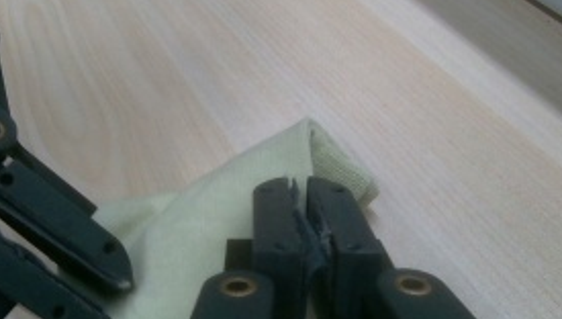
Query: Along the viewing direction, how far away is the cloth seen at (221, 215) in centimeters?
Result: 9.5 centimeters.
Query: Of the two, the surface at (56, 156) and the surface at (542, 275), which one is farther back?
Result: the surface at (56, 156)
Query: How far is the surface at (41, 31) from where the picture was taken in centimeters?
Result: It's 21.1 centimeters away.
